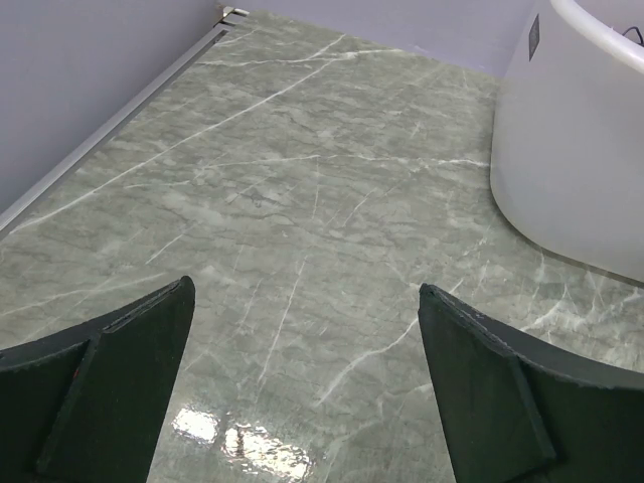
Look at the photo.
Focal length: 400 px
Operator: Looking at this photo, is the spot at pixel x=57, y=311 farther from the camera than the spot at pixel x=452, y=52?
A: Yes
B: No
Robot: B
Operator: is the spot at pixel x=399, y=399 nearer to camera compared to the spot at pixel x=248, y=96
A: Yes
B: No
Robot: A
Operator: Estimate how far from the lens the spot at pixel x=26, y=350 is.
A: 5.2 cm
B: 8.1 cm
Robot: B
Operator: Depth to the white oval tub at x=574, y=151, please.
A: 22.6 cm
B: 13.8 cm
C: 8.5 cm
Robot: A
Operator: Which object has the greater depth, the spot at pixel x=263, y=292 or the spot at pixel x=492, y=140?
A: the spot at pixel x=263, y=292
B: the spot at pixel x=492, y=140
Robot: B
